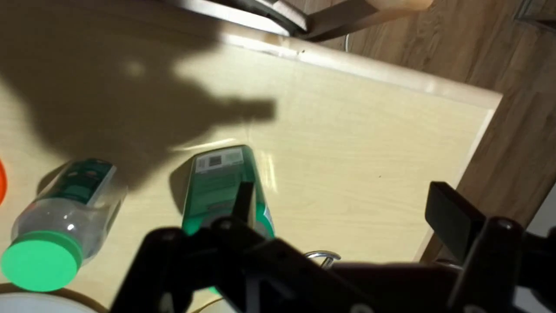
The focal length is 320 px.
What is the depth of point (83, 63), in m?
0.37
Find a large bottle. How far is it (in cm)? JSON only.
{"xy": [217, 178], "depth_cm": 36.1}
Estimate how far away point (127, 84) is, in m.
0.39
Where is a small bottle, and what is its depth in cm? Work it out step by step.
Pixel: (71, 217)
Edges: (14, 283), (116, 168)
Apparent size = √((116 − 14)² + (283 − 168)²) = 154 px
Physical size ≈ 15.6 cm
Distance from the camera = focal length × physical size / apparent size = 320 × 15.6 / 154 = 32.4 cm
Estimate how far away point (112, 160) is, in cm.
41.9
